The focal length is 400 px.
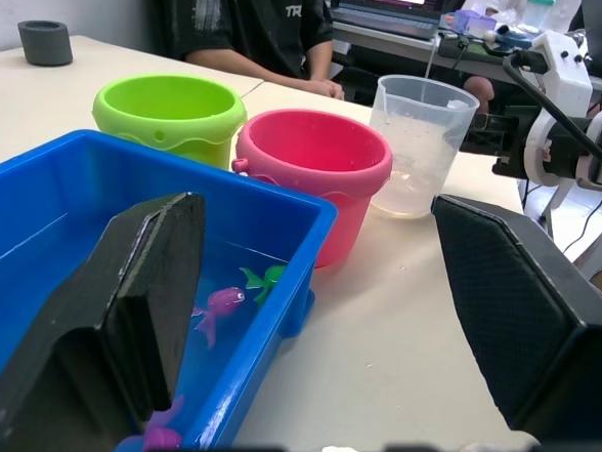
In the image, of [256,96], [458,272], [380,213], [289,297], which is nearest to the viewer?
[458,272]

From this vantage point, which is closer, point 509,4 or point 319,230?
point 319,230

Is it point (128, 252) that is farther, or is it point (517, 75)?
point (517, 75)

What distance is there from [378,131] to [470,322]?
0.302m

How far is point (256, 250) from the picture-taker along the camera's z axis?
0.936 ft

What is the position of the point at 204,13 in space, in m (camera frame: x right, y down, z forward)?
(-0.221, -0.483, 0.891)

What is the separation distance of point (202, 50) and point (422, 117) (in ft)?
2.418

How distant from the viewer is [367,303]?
0.972 feet

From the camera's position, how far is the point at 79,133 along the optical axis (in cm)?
28.3

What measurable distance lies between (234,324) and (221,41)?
0.839 metres

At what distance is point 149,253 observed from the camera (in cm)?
6.3

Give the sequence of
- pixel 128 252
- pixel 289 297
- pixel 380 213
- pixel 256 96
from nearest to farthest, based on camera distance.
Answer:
pixel 128 252
pixel 289 297
pixel 380 213
pixel 256 96

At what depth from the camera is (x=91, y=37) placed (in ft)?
2.618

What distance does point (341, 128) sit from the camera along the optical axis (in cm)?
35.2

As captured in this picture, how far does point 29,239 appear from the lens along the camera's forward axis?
268mm

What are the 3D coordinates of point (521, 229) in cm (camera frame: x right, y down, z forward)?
(4.0, 0.0, 7.1)

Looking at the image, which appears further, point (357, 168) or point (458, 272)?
point (357, 168)

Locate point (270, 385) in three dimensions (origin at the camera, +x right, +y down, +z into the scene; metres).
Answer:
(-0.018, 0.092, 0.230)

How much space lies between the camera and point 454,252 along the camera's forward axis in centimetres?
8.8

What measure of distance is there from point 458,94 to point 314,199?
0.686 ft

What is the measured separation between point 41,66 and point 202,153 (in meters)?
0.533

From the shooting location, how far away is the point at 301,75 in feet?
3.384

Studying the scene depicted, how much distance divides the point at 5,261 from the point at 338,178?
0.226 meters
